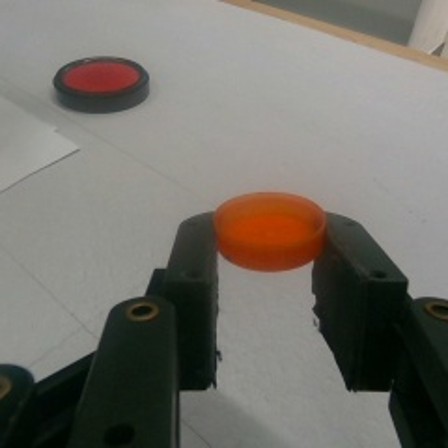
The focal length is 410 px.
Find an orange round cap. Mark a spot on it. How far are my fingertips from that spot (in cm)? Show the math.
Where the fingertips would meet: pixel (262, 247), depth ≈ 11.2 cm
Orange round cap: pixel (267, 223), depth ≈ 10.3 cm
Forward = object depth − fingertip depth = 10.3 − 11.2 = -0.9 cm
Right of the fingertips ≈ 0.1 cm
Down from the fingertips ≈ -0.7 cm
Straight-line distance = √(forward² + right² + down²) = √((-0.9)² + 0.1² + (-0.7)²) = 1.1 cm
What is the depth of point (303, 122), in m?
0.294
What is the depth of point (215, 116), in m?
0.292
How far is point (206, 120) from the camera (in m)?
0.287
